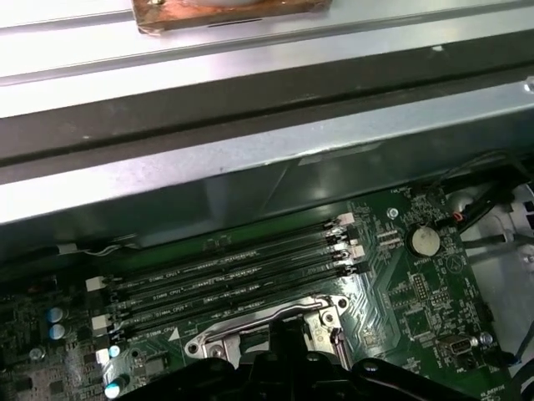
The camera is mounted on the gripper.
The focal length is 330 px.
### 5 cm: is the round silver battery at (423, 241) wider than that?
nope

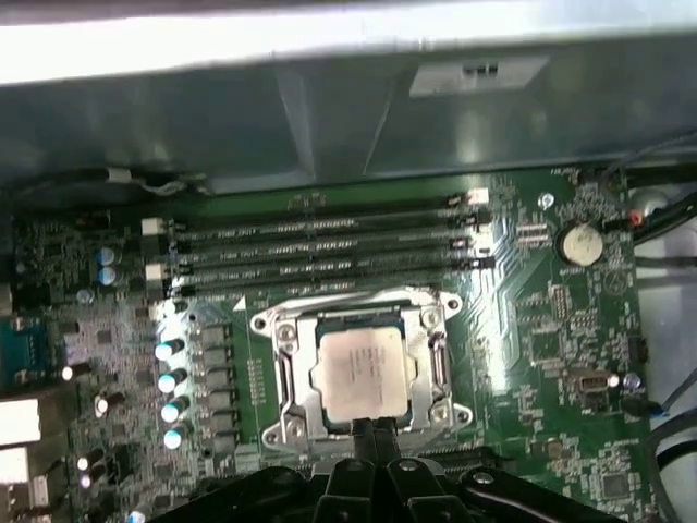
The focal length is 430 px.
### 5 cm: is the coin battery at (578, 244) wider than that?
nope

